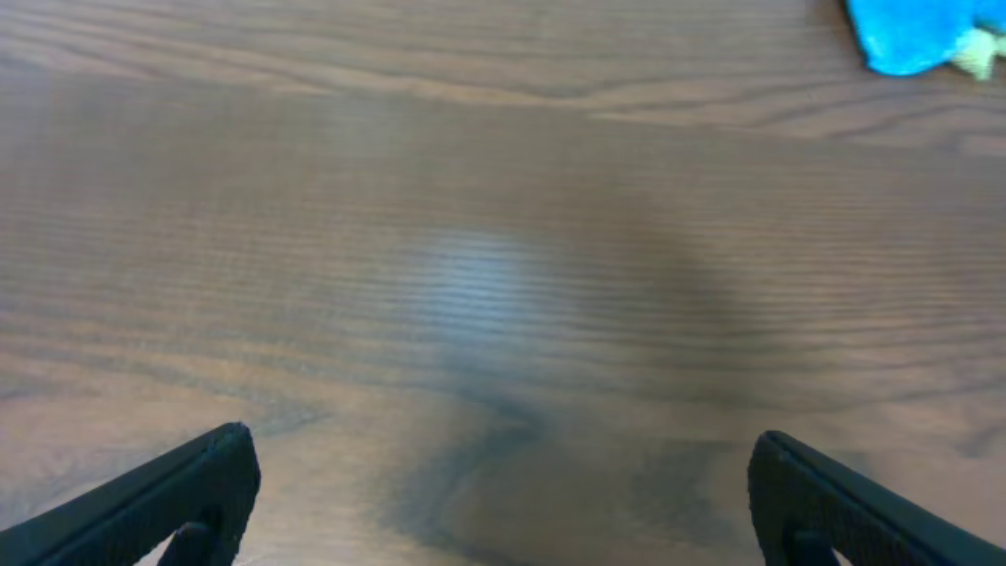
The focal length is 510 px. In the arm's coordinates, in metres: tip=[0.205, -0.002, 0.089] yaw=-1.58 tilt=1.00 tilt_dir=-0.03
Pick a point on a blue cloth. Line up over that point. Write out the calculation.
Blue cloth: pixel (909, 30)
Spot straight below the gripper: (485, 532)
Gap right in the image ~ 0.266 m
Gap up in the image ~ 0.293 m
Image right, in the arm's axes = (cos(yaw), sin(yaw)) = (cos(-1.58), sin(-1.58)) = (-0.009, -1.000)
Image up, in the arm's axes = (-sin(yaw), cos(yaw)) = (1.000, -0.009)
Move = gap right * image right + gap up * image up = 0.266 * (-0.009, -1.000) + 0.293 * (1.000, -0.009) = (0.291, -0.269) m
New position = tip + move = (0.205, -0.002) + (0.291, -0.269) = (0.496, -0.271) m
Distance to move = sqrt(0.291**2 + (-0.269)**2) = 0.396 m
Lined up before moving (within 0.02 m)? 0.396 >= 0.02, so no
